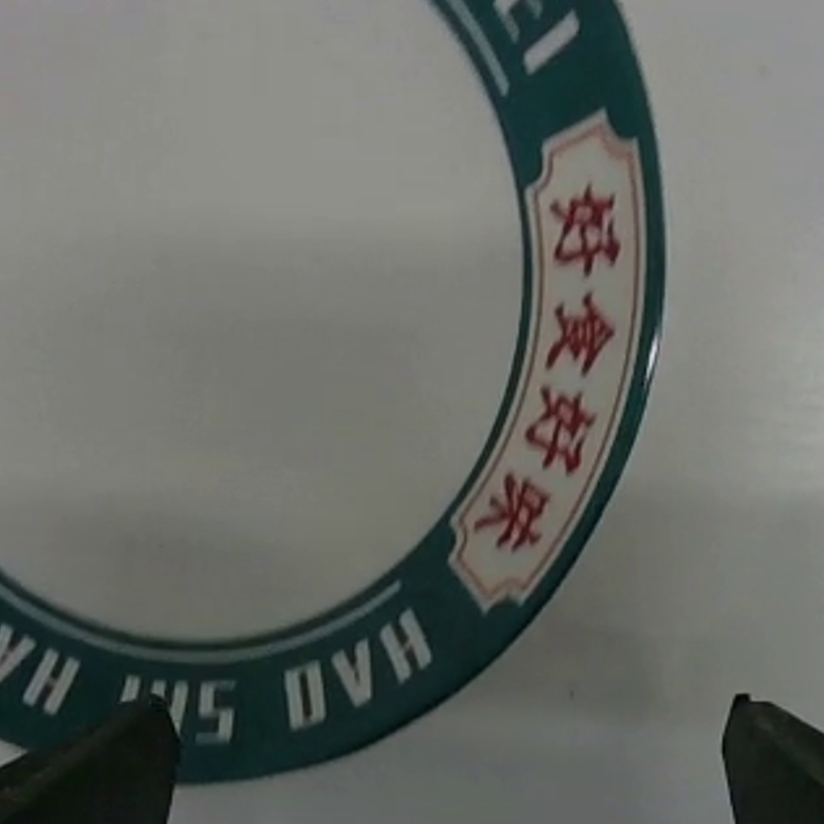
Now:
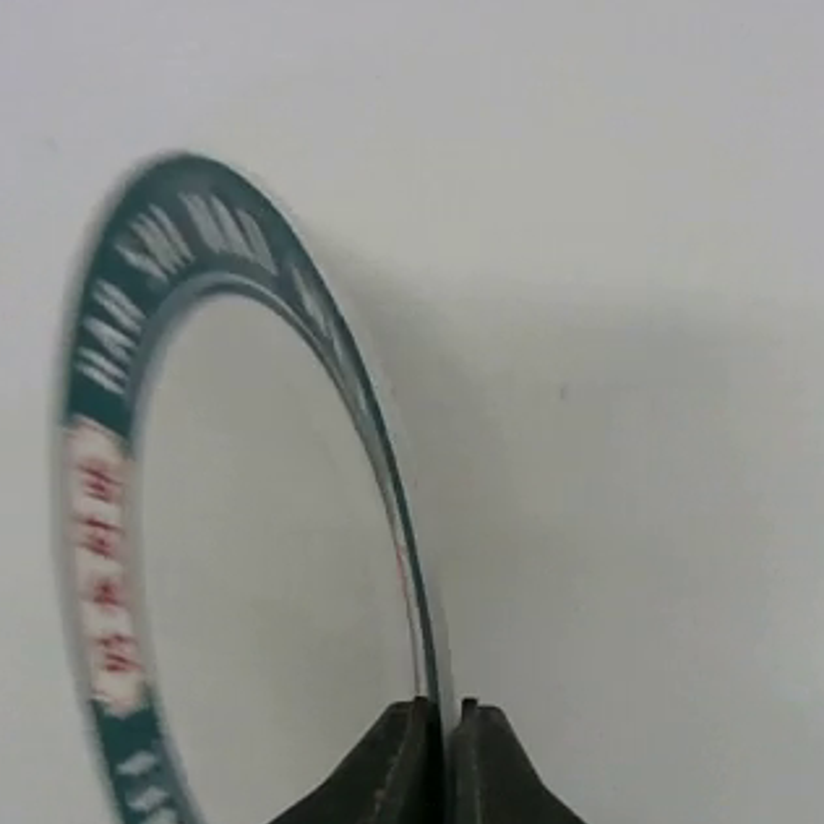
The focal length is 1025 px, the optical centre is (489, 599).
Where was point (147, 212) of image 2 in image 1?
out of view
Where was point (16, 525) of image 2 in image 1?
out of view
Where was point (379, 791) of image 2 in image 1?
on the gripper
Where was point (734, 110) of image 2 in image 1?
out of view
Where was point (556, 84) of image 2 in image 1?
out of view
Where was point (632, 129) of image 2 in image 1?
out of view
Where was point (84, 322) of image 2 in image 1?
out of view
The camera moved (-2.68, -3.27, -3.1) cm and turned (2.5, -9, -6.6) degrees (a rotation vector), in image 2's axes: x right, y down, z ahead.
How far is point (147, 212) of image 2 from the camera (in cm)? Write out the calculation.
Match in image 1: out of view, so can't triangulate
Depth: about 19.3 cm
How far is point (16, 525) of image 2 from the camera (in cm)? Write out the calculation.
Match in image 1: out of view, so can't triangulate
Depth: about 28.1 cm
